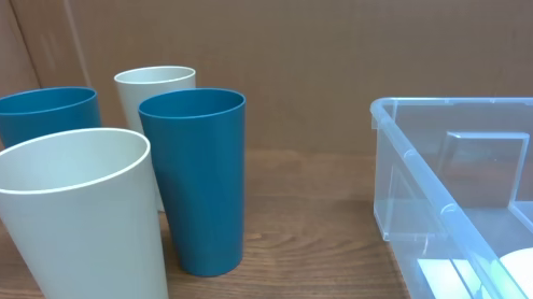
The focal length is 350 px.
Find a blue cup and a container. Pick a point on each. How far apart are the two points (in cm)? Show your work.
Blue cup: at (193, 117), depth ≈ 25.5 cm
Container: at (492, 187), depth ≈ 42.1 cm
Difference across the image ≈ 33.2 cm
Depth difference = 42.1 − 25.5 = 16.6 cm
Distance = √(difference across the image² + depth difference²) = √(33.2² + 16.6²) = 37.1 cm
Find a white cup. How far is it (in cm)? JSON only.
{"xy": [95, 241], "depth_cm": 18.8}
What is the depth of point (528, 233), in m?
0.39
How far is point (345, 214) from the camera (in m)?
0.44
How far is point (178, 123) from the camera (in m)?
0.26
